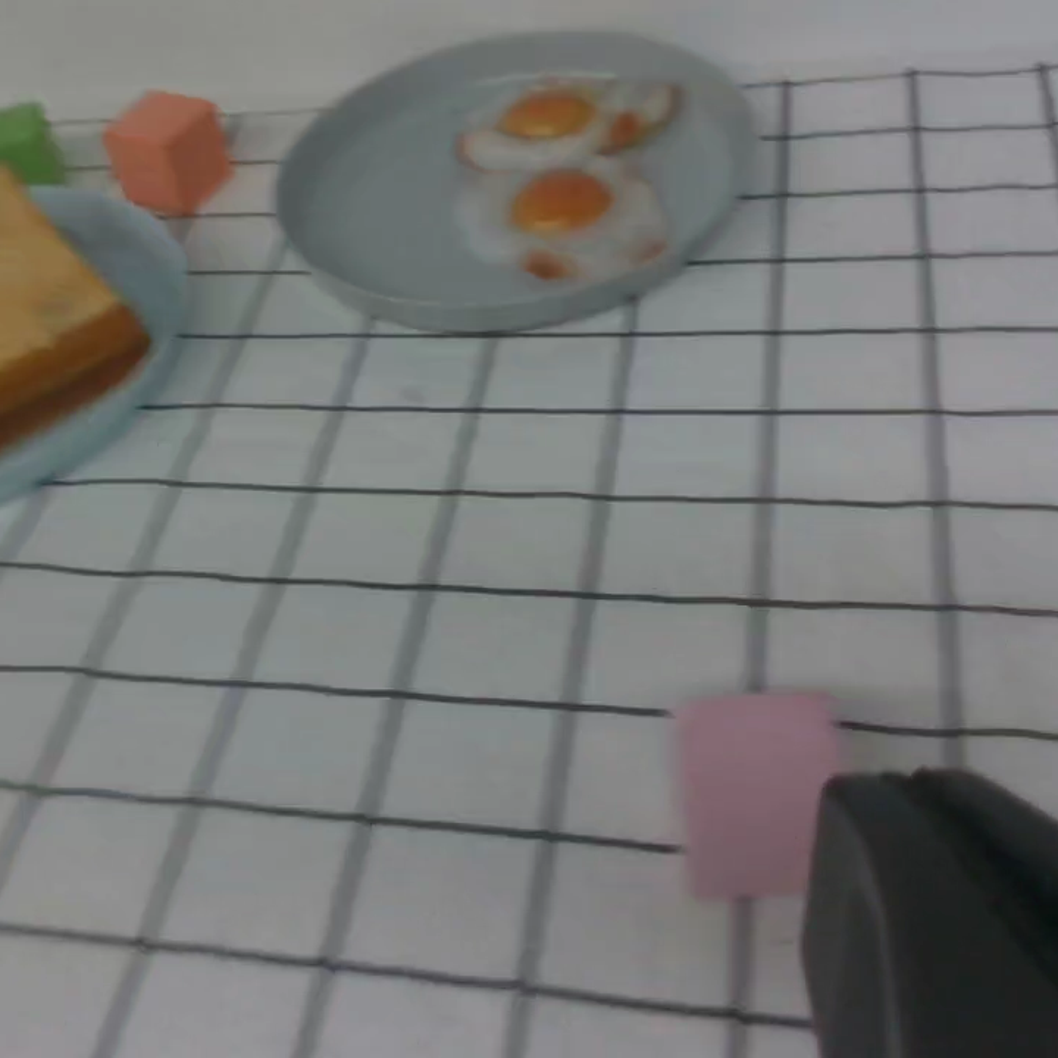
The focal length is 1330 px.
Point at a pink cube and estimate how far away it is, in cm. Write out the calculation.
Position in the image: (166, 149)
Opposite edges: (152, 91), (181, 214)
Apparent span = √((181 − 152)² + (214 − 91)²) = 126 px
Physical span ≈ 5.3 cm
Depth = focal length × physical span / apparent span = 1330 × 5.3 / 126 = 55.9 cm
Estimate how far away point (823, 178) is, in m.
0.508
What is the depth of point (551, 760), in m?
0.353
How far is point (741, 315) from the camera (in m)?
0.463
